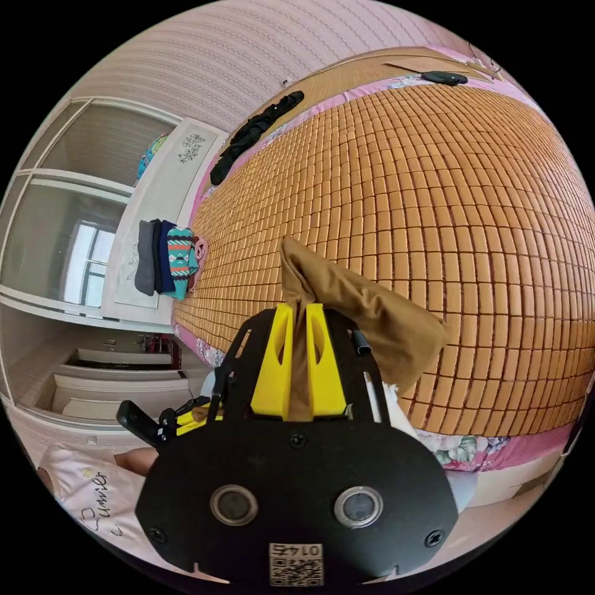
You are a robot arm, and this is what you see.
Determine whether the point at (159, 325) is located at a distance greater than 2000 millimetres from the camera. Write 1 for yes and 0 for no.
0
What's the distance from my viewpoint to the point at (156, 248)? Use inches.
22.7 inches
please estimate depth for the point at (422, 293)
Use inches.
8.0 inches
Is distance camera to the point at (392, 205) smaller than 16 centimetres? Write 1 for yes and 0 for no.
0
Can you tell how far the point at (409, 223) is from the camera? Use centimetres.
22.3 centimetres
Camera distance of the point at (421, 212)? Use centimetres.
21.2 centimetres
